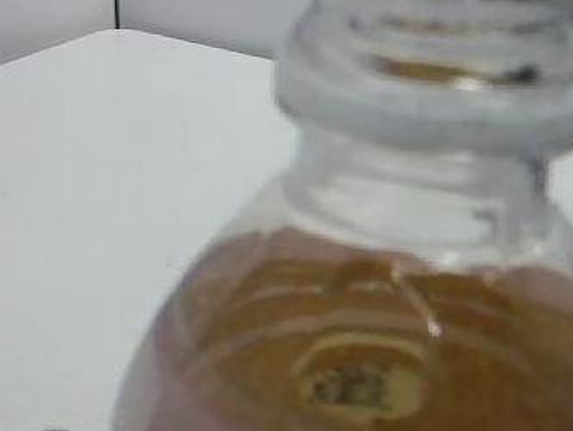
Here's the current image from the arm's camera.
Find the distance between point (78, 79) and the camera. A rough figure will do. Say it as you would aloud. twenty-four inches
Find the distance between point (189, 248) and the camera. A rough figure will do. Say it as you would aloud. sixteen inches
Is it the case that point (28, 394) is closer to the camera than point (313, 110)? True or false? true
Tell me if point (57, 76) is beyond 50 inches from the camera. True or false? false
